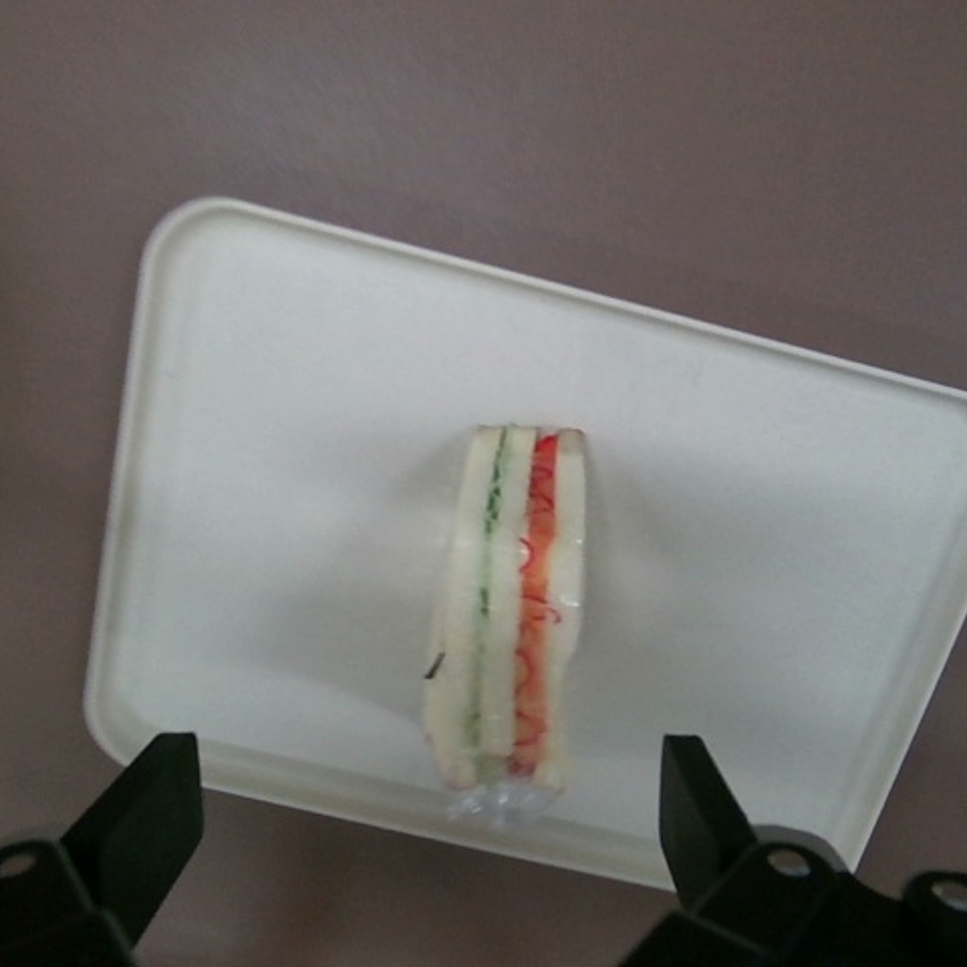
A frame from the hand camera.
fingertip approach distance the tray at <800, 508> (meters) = 0.184
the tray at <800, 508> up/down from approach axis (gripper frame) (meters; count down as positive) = -0.016
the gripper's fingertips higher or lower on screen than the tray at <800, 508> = lower
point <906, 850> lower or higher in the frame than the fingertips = lower
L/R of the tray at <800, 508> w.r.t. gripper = right
